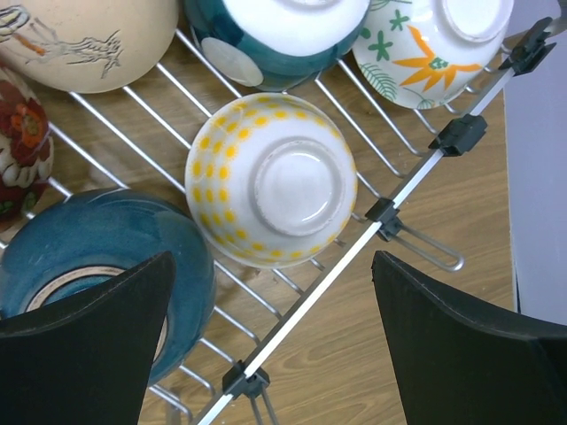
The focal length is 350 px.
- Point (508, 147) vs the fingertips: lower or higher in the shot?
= higher
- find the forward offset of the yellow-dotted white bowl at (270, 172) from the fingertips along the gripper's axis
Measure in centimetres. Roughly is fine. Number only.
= 6
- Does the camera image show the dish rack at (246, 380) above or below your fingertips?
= below
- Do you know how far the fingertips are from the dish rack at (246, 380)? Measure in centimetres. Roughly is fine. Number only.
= 12
